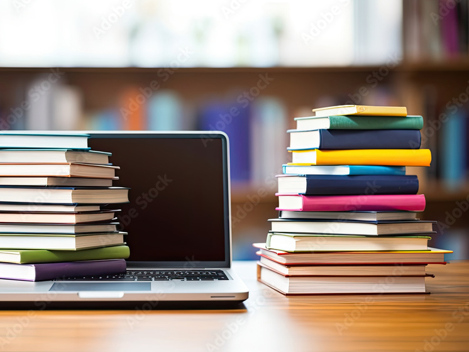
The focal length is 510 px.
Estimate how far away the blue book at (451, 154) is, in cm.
200.4
